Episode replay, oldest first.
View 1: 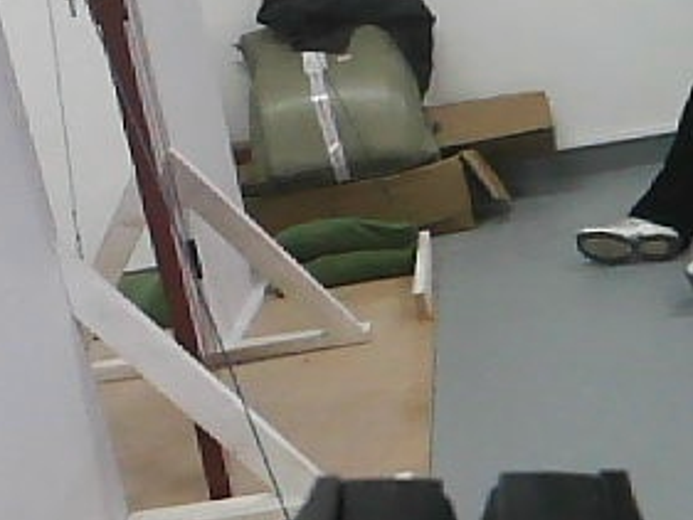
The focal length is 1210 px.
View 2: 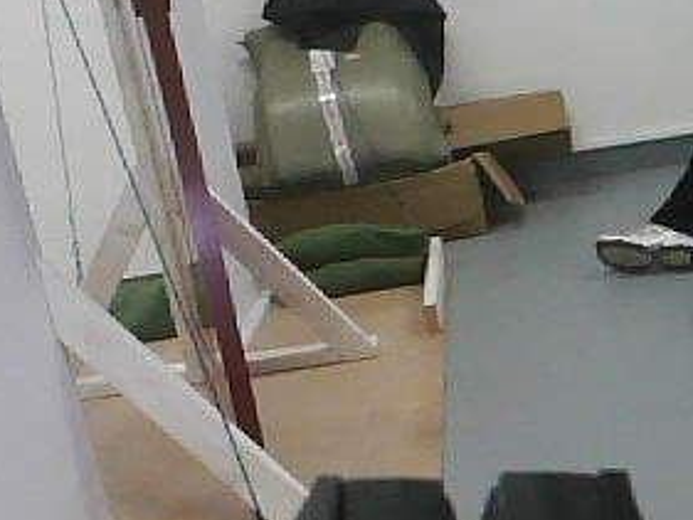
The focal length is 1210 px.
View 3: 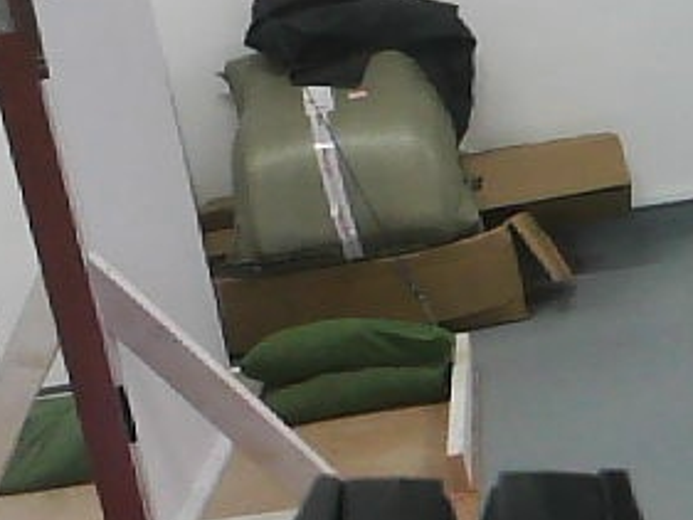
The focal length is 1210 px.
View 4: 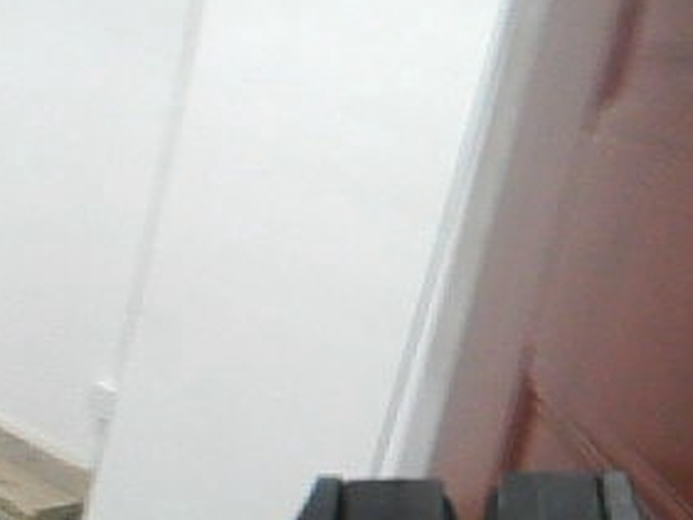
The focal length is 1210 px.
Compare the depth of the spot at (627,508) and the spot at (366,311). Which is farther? the spot at (366,311)
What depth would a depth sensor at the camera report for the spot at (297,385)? about 4.8ft
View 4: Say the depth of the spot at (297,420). about 4.8ft
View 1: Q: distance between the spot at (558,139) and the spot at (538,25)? about 1.4ft
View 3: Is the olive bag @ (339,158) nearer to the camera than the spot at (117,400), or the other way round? the spot at (117,400)
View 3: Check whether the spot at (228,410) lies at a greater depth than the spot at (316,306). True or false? false
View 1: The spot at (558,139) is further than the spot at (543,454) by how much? about 7.1ft
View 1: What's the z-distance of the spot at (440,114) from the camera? about 14.0ft
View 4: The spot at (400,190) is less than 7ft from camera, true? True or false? true
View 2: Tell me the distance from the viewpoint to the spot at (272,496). about 6.7ft
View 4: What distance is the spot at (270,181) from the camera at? about 4.8ft
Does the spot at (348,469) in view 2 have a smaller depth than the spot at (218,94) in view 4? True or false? false
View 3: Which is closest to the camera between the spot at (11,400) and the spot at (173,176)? the spot at (11,400)
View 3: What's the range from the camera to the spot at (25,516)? about 8.1ft
